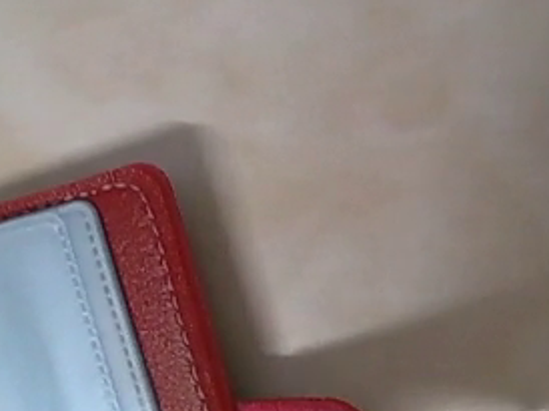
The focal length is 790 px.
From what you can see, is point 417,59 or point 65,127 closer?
point 417,59

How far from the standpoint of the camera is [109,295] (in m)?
0.135

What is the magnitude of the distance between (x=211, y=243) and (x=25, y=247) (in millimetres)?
31

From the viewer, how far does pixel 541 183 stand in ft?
0.382

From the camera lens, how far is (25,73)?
0.472 ft

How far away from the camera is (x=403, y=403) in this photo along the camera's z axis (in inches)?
5.08

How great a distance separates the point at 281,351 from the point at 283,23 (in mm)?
54

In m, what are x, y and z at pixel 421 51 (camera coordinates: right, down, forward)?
(0.023, -0.024, 0.120)

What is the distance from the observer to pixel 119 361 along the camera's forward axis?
0.136 m

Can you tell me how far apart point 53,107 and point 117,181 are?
20 mm

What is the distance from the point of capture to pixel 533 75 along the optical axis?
0.115 meters

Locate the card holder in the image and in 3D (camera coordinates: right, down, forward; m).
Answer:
(175,311), at (-0.016, 0.017, 0.132)

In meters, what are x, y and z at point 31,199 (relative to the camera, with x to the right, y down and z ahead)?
(-0.041, -0.001, 0.143)

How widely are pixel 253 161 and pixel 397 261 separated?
0.029 metres

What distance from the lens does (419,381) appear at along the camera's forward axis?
128mm

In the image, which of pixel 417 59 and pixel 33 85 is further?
pixel 33 85

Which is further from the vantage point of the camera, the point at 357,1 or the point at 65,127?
the point at 65,127

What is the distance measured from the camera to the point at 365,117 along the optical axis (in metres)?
0.124
